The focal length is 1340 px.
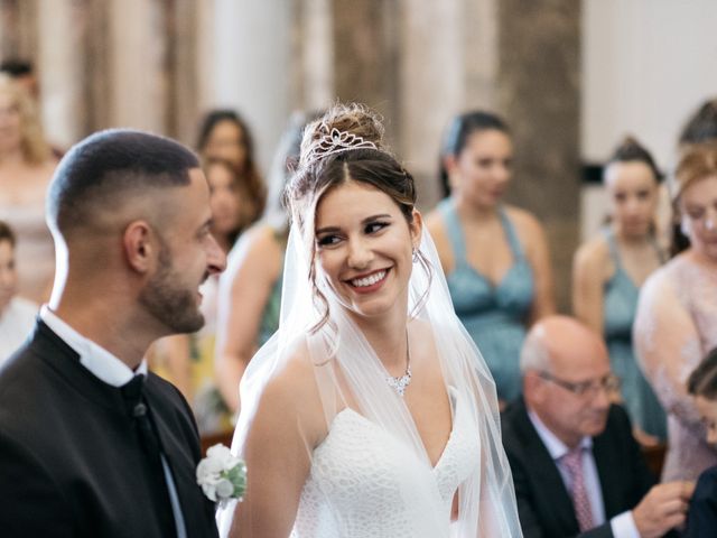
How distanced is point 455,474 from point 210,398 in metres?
2.76

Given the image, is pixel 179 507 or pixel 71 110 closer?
pixel 179 507

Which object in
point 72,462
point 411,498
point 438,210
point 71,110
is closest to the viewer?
point 72,462

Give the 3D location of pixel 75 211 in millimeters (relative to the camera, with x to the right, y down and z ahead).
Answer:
(-519, -106, 2465)

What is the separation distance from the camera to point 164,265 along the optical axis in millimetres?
2504

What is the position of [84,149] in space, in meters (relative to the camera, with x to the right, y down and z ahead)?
(-0.51, -0.22, 2.51)

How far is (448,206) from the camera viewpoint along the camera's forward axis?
5.90 metres

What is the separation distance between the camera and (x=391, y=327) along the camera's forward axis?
3443mm

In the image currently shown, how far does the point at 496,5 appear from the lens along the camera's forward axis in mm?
7641

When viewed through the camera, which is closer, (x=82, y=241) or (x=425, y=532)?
(x=82, y=241)

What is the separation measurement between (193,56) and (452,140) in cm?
777

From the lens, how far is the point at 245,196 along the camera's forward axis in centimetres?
706

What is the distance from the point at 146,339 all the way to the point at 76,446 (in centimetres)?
25

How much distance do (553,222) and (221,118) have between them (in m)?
2.07

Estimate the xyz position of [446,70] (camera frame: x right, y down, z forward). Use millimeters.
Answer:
(524, -1185, 8008)

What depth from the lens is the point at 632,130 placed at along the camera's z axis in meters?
8.27

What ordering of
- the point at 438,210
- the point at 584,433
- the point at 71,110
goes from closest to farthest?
the point at 584,433
the point at 438,210
the point at 71,110

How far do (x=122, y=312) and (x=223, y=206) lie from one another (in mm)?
4485

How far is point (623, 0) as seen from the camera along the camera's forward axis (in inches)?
324

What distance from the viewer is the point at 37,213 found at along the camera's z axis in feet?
21.3

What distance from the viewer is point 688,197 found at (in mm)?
4641

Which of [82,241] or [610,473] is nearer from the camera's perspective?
[82,241]

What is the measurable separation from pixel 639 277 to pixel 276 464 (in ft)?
10.5
